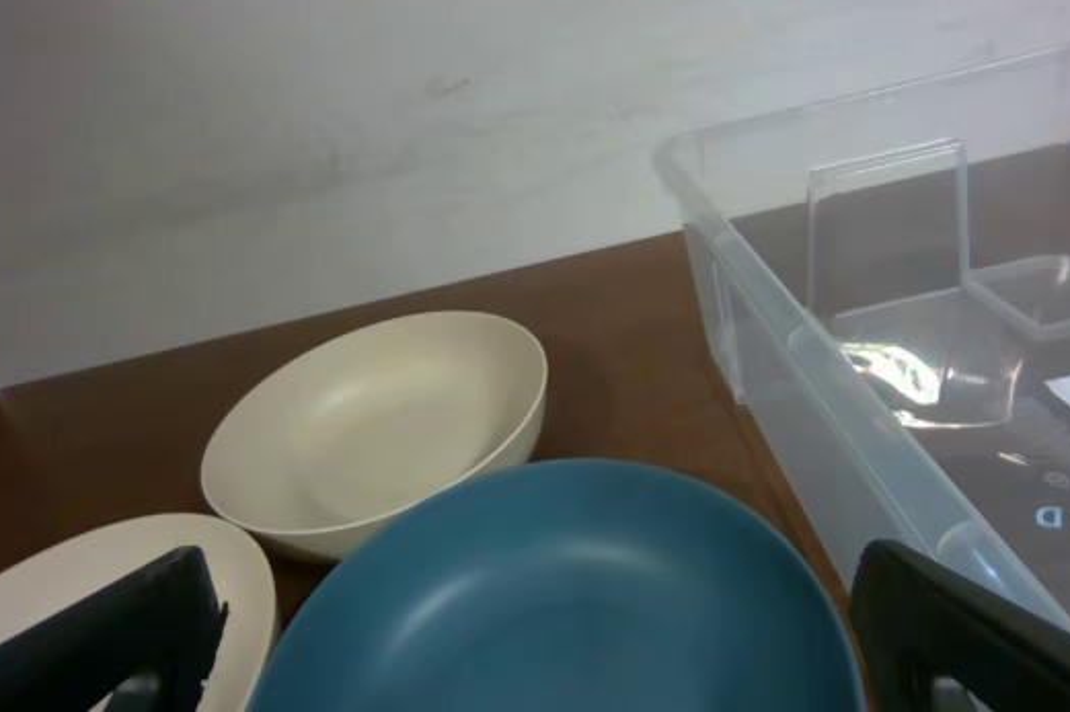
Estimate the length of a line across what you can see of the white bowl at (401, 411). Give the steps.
True size ~ 19.4 cm
Opposite edges: (217, 510), (538, 343)
Size in the image = sqrt((538 - 217)**2 + (510 - 343)**2) = 362 px
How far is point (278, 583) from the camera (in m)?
0.340
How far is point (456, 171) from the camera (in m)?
0.582
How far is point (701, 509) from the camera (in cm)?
27.2
